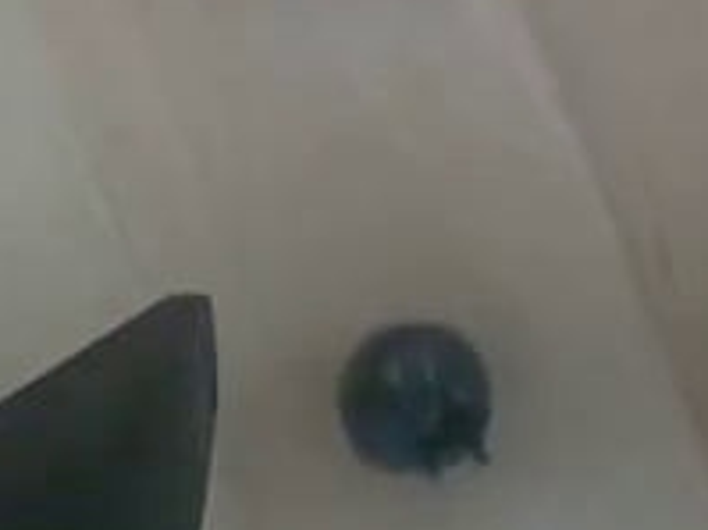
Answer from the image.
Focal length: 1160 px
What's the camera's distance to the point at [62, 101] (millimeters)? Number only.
135
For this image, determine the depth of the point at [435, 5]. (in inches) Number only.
5.3
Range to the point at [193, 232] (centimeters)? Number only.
13.5
